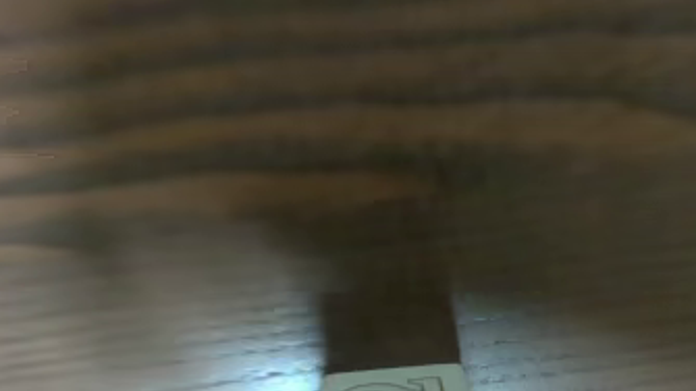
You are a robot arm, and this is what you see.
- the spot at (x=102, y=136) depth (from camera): 0.14 m
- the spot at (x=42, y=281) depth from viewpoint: 0.14 m
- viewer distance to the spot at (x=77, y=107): 0.14 m
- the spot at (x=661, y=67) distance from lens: 0.13 m
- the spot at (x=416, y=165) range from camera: 0.14 m
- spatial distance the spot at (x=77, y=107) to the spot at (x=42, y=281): 0.04 m
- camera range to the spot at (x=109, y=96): 0.14 m
